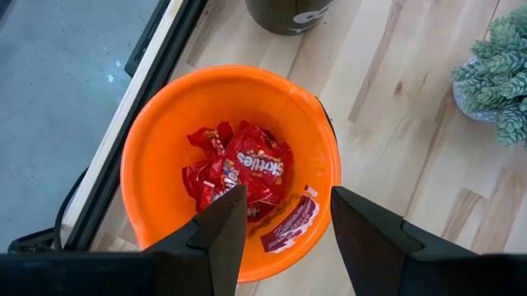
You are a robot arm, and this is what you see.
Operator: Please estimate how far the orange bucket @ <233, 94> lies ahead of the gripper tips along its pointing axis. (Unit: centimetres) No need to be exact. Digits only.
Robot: 14
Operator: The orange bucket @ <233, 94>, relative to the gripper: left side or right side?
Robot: left
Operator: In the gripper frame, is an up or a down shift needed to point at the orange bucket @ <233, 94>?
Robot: up
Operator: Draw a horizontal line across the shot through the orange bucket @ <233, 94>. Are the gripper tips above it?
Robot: no
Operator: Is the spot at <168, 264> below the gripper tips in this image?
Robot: yes
